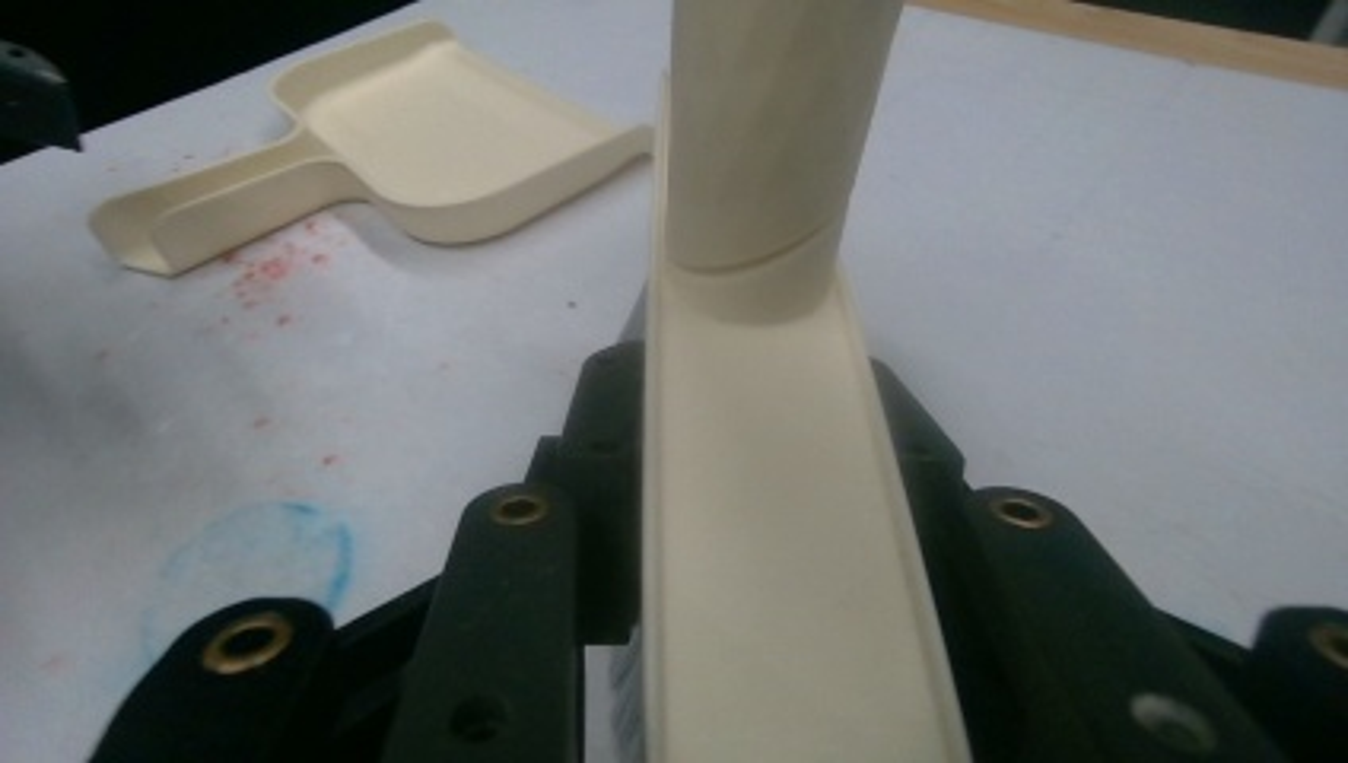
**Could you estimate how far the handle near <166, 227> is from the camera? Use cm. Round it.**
Estimated at 24 cm.

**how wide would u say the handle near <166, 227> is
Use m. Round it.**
Probably around 0.03 m.

